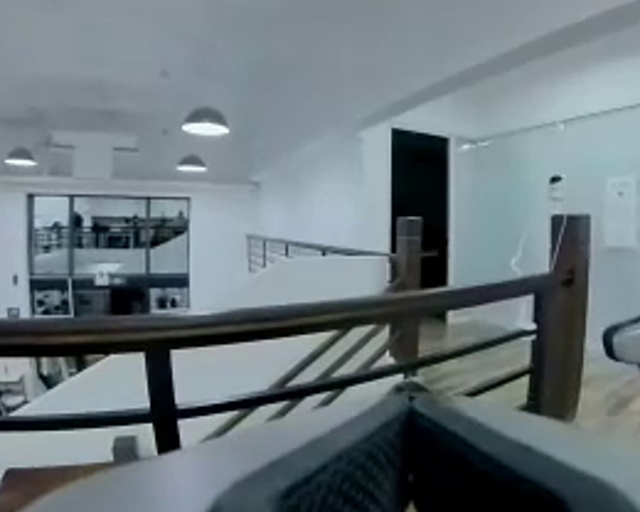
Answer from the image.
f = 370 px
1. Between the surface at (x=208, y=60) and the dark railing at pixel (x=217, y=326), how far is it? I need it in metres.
4.55 m
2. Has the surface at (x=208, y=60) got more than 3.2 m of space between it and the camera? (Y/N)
Y
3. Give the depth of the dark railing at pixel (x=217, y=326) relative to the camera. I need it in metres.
0.87 m
